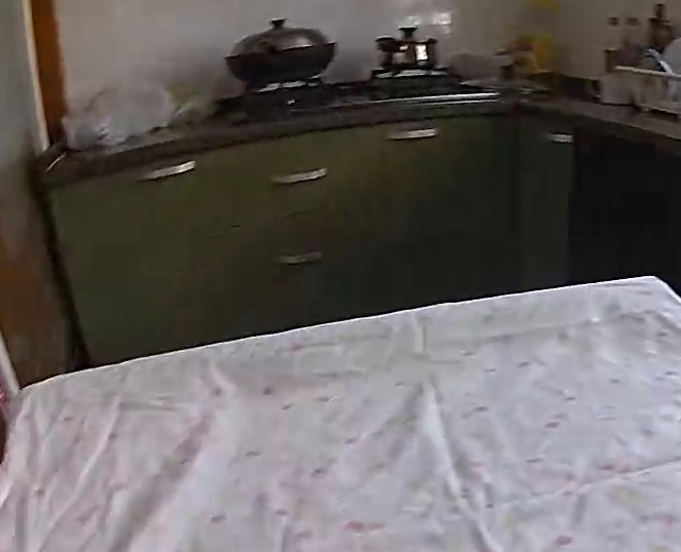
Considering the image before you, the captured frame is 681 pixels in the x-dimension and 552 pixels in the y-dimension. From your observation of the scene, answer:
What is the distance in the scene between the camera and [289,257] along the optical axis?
1.712 m

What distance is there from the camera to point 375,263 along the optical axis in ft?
5.837

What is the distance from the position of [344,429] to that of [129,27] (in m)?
1.847

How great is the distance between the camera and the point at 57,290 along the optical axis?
60.67 inches

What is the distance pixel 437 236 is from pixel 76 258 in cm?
99.0

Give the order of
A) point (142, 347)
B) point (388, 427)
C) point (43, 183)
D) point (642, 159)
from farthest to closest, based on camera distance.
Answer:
point (142, 347)
point (43, 183)
point (642, 159)
point (388, 427)

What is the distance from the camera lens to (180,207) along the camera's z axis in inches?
62.87

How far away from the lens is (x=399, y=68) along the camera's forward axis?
187.7 centimetres

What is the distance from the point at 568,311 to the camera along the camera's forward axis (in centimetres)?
55.5

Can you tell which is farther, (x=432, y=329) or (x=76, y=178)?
(x=76, y=178)

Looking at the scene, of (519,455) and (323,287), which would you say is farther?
(323,287)

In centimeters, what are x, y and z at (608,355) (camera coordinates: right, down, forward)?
(22.8, 6.3, 50.4)

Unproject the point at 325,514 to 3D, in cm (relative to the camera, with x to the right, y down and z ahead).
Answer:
(-1.1, 14.4, 36.5)

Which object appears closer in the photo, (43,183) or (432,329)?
(432,329)

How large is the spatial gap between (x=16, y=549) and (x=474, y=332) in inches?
15.87

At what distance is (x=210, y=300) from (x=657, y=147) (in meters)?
1.171

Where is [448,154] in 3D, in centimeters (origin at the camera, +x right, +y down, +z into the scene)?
(29.0, -34.4, 172.6)

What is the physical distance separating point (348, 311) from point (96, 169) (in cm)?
80.7

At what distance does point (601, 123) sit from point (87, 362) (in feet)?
4.799

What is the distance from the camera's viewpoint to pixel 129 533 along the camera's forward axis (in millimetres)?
365

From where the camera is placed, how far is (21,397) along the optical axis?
505 mm

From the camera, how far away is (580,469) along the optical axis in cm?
37.6

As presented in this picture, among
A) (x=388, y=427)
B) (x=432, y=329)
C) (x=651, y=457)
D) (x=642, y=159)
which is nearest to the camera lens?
(x=651, y=457)
